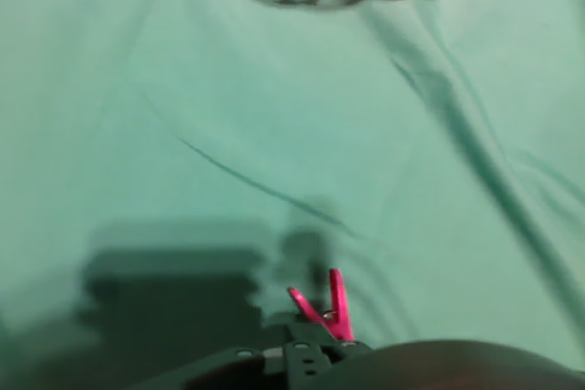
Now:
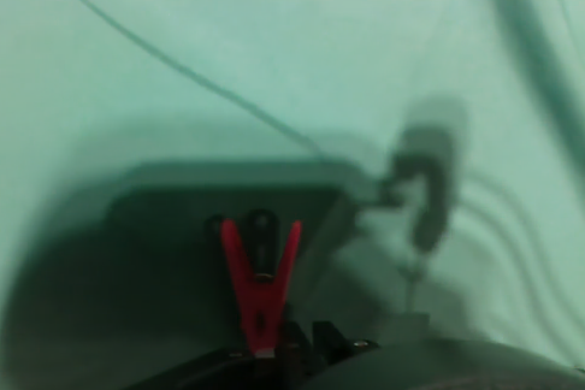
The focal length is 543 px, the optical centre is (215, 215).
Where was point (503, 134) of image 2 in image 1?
[465, 210]
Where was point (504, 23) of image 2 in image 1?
[456, 140]
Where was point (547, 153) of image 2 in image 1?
[495, 220]
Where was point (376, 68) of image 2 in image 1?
[377, 174]
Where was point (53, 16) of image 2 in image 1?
[171, 157]
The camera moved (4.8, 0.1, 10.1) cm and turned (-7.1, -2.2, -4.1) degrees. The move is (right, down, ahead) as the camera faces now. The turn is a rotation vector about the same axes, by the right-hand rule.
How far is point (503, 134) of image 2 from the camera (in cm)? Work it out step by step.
In image 1: (465, 210)
Lens distortion: small
With the camera's turn undone = (465, 210) rotated by (7.1, 2.2, 4.1) degrees = (495, 161)
Disparity in y = 161 - 134 = 27 px
Pixels from centre = 161 - 215 = -54 px
Depth = (focal length * move down - pixels from centre * move ahead) / disparity = (543 * 0.1 - (-54) * 10.1) / 27 = (54.3 - (-545.4)) / 27 = 599.7 / 27 = 22.2 cm
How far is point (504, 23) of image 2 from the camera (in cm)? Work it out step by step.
In image 1: (456, 140)
Lens distortion: small
With the camera's turn undone = (456, 140) rotated by (7.1, 2.2, 4.1) degrees = (495, 87)
Disparity in y = 87 - 23 = 64 px
Pixels from centre = 87 - 215 = -128 px
Depth = (focal length * move down - pixels from centre * move ahead) / disparity = (543 * 0.1 - (-128) * 10.1) / 64 = (54.3 - (-1292.8)) / 64 = 1347.1 / 64 = 21.0 cm
